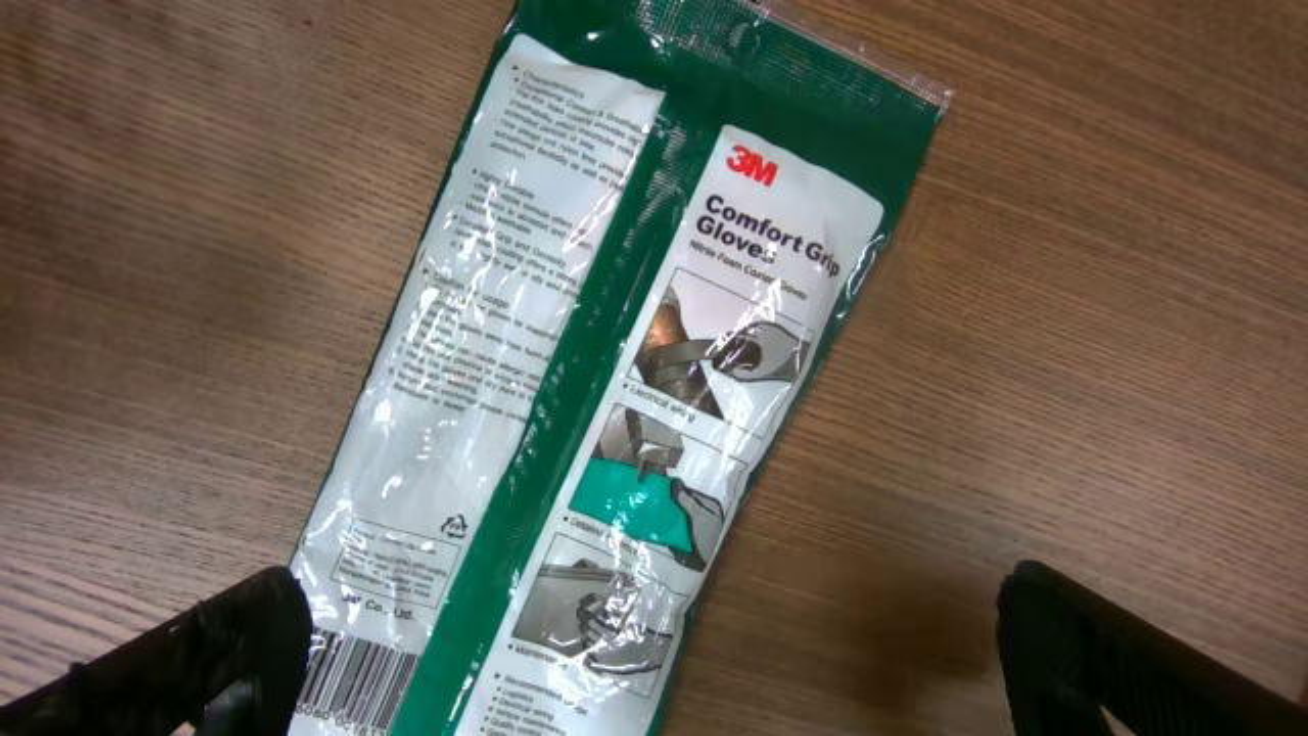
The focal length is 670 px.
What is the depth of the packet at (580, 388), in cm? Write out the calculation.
Physical size ≈ 12.6 cm
Opposite edges: (395, 309), (759, 466)
Size in pixels = sqrt((759 - 395)^2 + (466 - 309)^2) = 396 px
Distance from the camera = focal length * physical size / size in pixels = 670 * 12.6 / 396 = 21.3 cm
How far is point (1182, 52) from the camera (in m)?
0.232
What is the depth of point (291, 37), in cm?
20.6
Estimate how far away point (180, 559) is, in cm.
21.8
